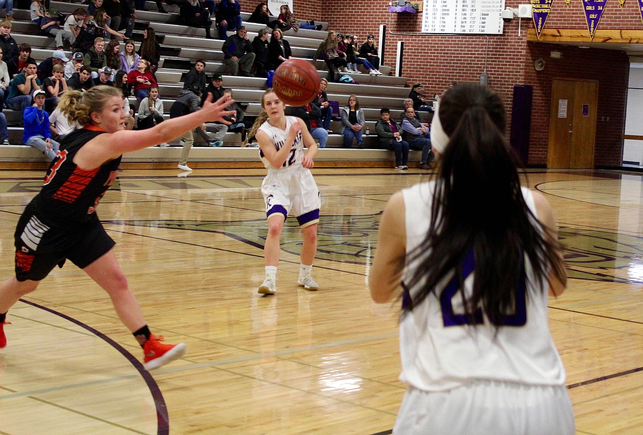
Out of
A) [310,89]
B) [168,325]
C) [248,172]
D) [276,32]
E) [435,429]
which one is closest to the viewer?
[435,429]

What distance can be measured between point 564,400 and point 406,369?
32 centimetres

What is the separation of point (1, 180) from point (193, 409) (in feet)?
29.7

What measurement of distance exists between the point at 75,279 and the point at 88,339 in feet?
5.54

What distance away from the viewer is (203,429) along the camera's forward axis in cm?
312

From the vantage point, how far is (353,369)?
401 cm

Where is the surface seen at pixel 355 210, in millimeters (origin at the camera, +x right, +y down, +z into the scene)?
(437, -84, 10273)

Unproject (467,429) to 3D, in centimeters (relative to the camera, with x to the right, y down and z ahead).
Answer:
(28, 41, 154)

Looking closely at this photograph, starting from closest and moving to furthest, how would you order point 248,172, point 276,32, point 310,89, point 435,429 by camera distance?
1. point 435,429
2. point 310,89
3. point 248,172
4. point 276,32

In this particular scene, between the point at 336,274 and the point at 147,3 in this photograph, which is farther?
the point at 147,3

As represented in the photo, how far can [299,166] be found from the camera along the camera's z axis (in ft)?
19.2

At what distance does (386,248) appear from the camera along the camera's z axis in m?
1.70

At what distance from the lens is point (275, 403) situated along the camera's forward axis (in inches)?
136

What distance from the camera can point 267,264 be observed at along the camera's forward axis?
564 cm

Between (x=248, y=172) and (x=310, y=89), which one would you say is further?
(x=248, y=172)

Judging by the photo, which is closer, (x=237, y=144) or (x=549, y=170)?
(x=237, y=144)

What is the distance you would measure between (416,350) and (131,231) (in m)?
6.65

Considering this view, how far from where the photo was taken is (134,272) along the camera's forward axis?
6199mm

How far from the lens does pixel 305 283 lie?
19.3 ft

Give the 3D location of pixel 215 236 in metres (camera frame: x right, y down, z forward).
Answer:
(-1.05, 0.19, 7.97)

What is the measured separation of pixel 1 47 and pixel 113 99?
10884mm

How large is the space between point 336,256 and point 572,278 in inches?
81.2

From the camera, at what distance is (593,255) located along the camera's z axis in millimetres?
7785
